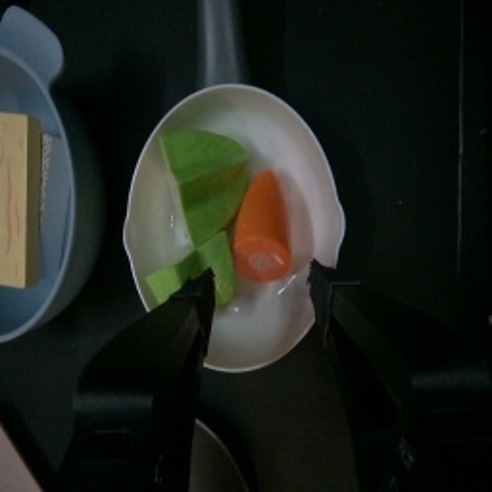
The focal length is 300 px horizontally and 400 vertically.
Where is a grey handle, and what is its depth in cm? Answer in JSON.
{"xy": [221, 54], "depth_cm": 16.6}
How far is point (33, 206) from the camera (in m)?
0.174
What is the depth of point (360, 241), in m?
0.178
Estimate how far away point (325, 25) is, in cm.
17.6
